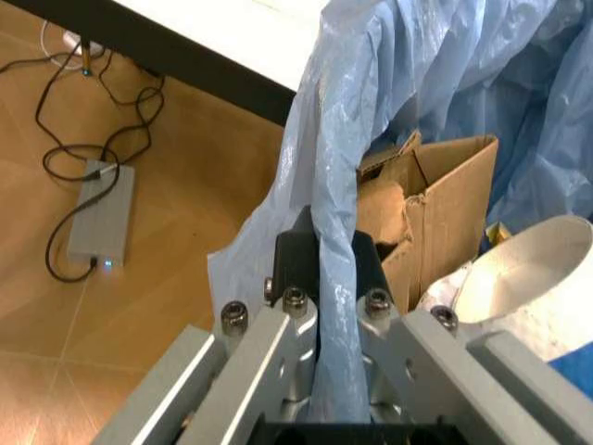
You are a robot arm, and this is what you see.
For the crinkled light-blue bag near (371,102) versus the spot at pixel (72,125), the deeper object is the spot at pixel (72,125).
For the spot at pixel (92,322) versus the spot at pixel (174,222), the deeper object is the spot at pixel (174,222).
For the spot at pixel (108,336) versus the spot at pixel (354,97), the deeper object is the spot at pixel (108,336).
For the spot at pixel (360,42) versus the spot at pixel (18,208), the deeper object is the spot at pixel (18,208).
Between the crinkled light-blue bag near (371,102) and the spot at pixel (18,208), the distance is 108.2 centimetres.
